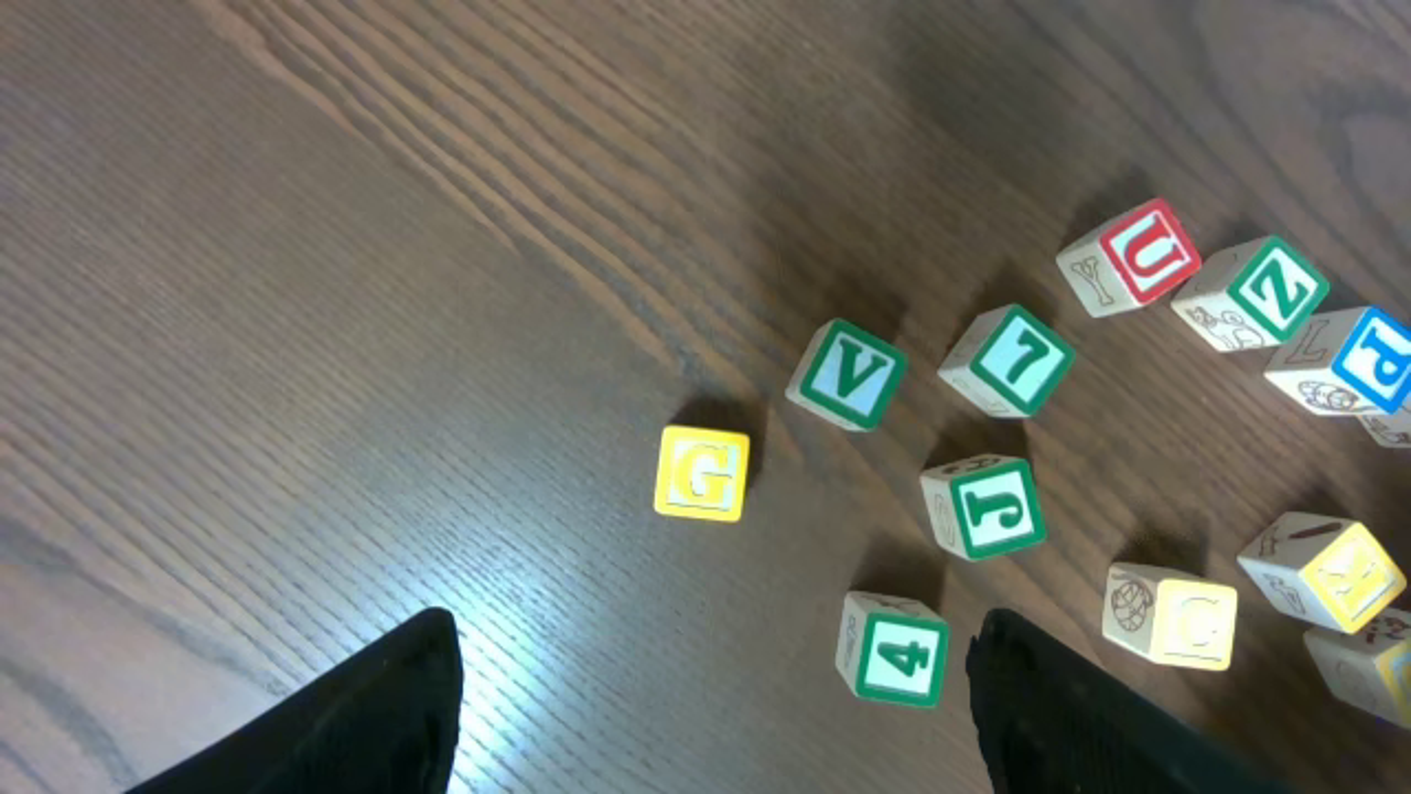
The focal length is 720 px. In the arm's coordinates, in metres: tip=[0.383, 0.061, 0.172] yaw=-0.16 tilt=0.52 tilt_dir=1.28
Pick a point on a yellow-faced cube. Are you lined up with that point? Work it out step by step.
Yellow-faced cube: pixel (702, 464)
Going straight down, the gripper lands at: (673, 520)
Error right in the image ≈ 0.010 m
Error up in the image ≈ 0.020 m
Image right, in the arm's axes = (cos(yaw), sin(yaw)) = (cos(-0.16), sin(-0.16)) = (0.987, -0.159)
Image up, in the arm's axes = (-sin(yaw), cos(yaw)) = (0.159, 0.987)
Move = error right × image right + error up × image up = 0.010 × (0.987, -0.159) + 0.020 × (0.159, 0.987) = (0.013, 0.018) m
Target = tip + move = (0.383, 0.061) + (0.013, 0.018) = (0.396, 0.079) m
Length of the move = √(0.013² + 0.018²) = 0.022 m
Lined up (within 0.02 m)? 0.022 ≥ 0.02, so no
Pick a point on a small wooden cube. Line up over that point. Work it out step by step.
Small wooden cube: pixel (894, 636)
Going straight down, the gripper lands at: (673, 520)
Error right in the image ≈ 0.076 m
Error up in the image ≈ -0.039 m
Image right, in the arm's axes = (cos(yaw), sin(yaw)) = (cos(-0.16), sin(-0.16)) = (0.987, -0.159)
Image up, in the arm's axes = (-sin(yaw), cos(yaw)) = (0.159, 0.987)
Move = error right × image right + error up × image up = 0.076 × (0.987, -0.159) + (-0.039) × (0.159, 0.987) = (0.069, -0.051) m
Target = tip + move = (0.383, 0.061) + (0.069, -0.051) = (0.452, 0.010) m
Length of the move = √(0.069² + (-0.051)²) = 0.086 m
Already lined up (within 0.02 m)? 0.086 ≥ 0.02, so no
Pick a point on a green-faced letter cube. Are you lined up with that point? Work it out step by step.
Green-faced letter cube: pixel (982, 495)
Going straight down, the gripper lands at: (673, 520)
Error right in the image ≈ 0.108 m
Error up in the image ≈ 0.010 m
Image right, in the arm's axes = (cos(yaw), sin(yaw)) = (cos(-0.16), sin(-0.16)) = (0.987, -0.159)
Image up, in the arm's axes = (-sin(yaw), cos(yaw)) = (0.159, 0.987)
Move = error right × image right + error up × image up = 0.108 × (0.987, -0.159) + 0.010 × (0.159, 0.987) = (0.108, -0.007) m
Target = tip + move = (0.383, 0.061) + (0.108, -0.007) = (0.491, 0.054) m
Length of the move = √(0.108² + (-0.007)²) = 0.108 m
Lined up (within 0.02 m)? 0.108 ≥ 0.02, so no
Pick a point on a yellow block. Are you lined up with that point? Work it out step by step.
Yellow block: pixel (1354, 576)
Going straight down, the gripper lands at: (673, 520)
Error right in the image ≈ 0.245 m
Error up in the image ≈ -0.019 m
Image right, in the arm's axes = (cos(yaw), sin(yaw)) = (cos(-0.16), sin(-0.16)) = (0.987, -0.159)
Image up, in the arm's axes = (-sin(yaw), cos(yaw)) = (0.159, 0.987)
Move = error right × image right + error up × image up = 0.245 × (0.987, -0.159) + (-0.019) × (0.159, 0.987) = (0.239, -0.058) m
Target = tip + move = (0.383, 0.061) + (0.239, -0.058) = (0.622, 0.003) m
Length of the move = √(0.239² + (-0.058)²) = 0.246 m
Lined up (within 0.02 m)? 0.246 ≥ 0.02, so no
